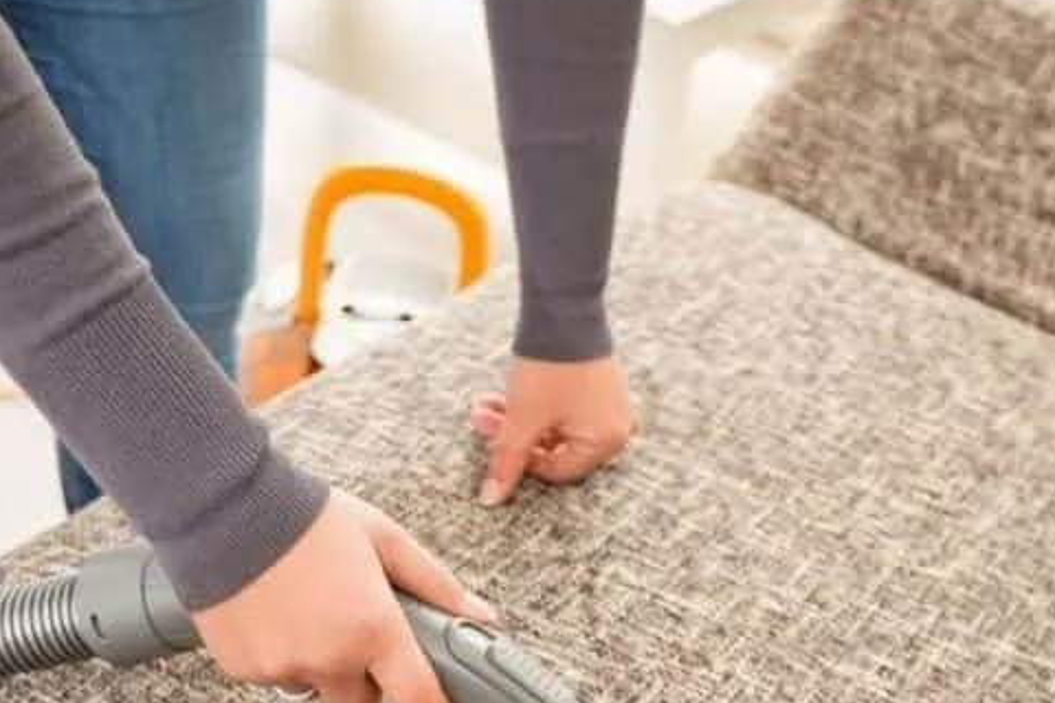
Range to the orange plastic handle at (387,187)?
154.6 centimeters
